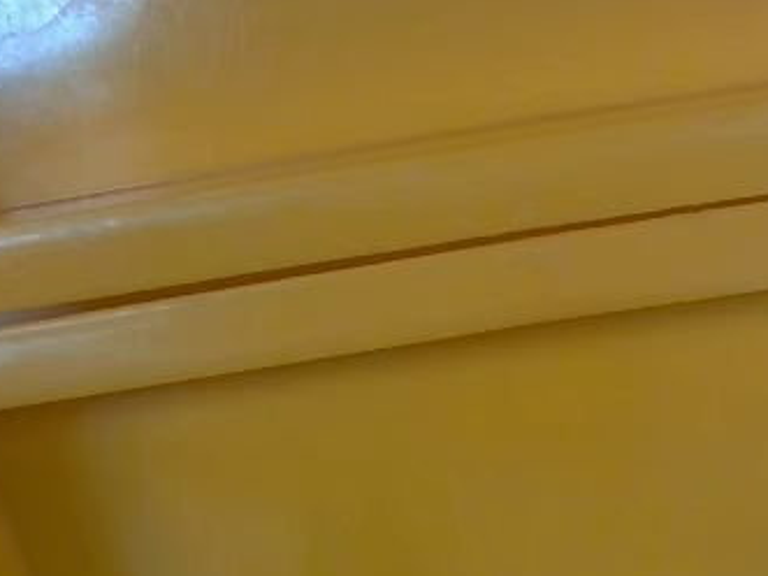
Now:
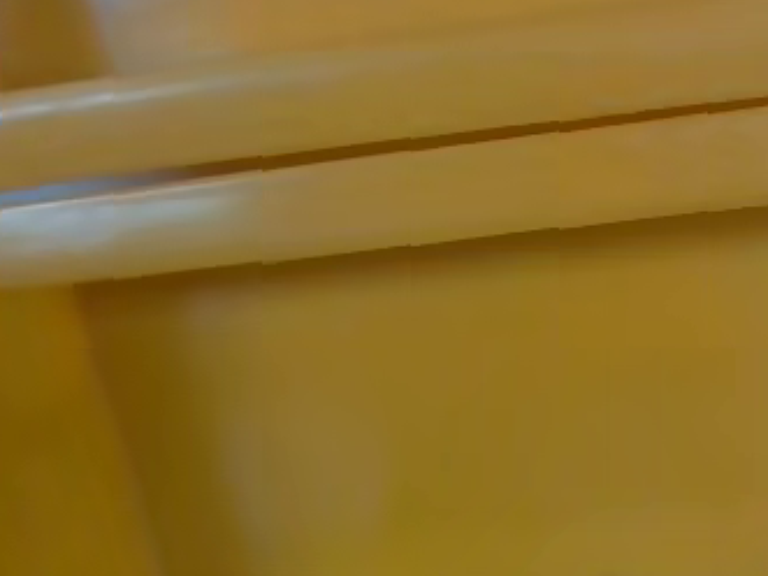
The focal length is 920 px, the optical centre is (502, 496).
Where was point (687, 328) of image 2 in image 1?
[542, 416]
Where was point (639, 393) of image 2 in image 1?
[504, 479]
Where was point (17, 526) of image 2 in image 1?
out of view
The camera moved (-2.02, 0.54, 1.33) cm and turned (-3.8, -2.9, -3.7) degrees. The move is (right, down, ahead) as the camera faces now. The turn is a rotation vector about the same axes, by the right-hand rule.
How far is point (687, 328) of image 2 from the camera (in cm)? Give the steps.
In image 1: (542, 416)
Lens distortion: small
Without the rotation = (542, 416) rotated by (3.8, 2.9, 3.7) degrees = (596, 358)
Parallax in x = 596 − 687 = -91 px
Pixels from centre = 596 − 502 = 94 px
Depth = (focal length × move right − pixels from centre × move ahead) / parallax = (920 × (-2.02) − 94 × 1.33) / (-91) = (-1858.4 − 125.02) / (-91) = -1983.42 / (-91) = 21.8 cm
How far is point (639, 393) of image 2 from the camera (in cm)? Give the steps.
In image 1: (504, 479)
Lens distortion: small
Without the rotation = (504, 479) rotated by (3.8, 2.9, 3.7) degrees = (554, 419)
Parallax in x = 554 − 639 = -85 px
Pixels from centre = 554 − 502 = 52 px
Depth = (focal length × move right − pixels from centre × move ahead) / parallax = (920 × (-2.02) − 52 × 1.33) / (-85) = (-1858.4 − 69.16) / (-85) = -1927.56 / (-85) = 22.7 cm
